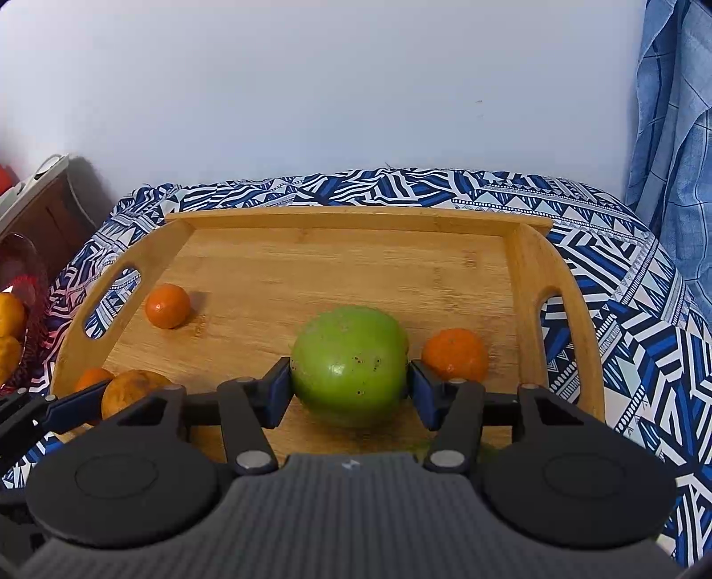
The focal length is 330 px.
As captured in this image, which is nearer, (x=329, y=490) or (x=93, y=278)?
(x=329, y=490)

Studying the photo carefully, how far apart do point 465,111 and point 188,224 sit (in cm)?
35.4

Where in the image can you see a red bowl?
(35, 303)

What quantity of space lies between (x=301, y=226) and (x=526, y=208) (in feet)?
0.743

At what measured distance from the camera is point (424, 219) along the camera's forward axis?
258 millimetres

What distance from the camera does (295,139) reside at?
42.2 centimetres

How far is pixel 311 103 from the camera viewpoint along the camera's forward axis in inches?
15.02

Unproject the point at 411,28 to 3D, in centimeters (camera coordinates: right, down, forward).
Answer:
(6.9, -29.3, 29.5)

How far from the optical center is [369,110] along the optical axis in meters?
0.381

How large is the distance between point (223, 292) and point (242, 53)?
31.4cm

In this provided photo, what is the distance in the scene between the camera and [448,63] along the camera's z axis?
32.0 cm

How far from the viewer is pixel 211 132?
16.49 inches

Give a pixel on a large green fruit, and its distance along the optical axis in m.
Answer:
[349,363], 0.116 m

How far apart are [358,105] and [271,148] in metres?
0.139

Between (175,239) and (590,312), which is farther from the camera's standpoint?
(175,239)

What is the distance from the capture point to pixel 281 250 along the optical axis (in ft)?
0.890

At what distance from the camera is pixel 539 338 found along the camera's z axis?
6.81 inches

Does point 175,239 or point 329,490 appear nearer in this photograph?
point 329,490

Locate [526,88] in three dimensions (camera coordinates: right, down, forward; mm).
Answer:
(218, -244, 321)
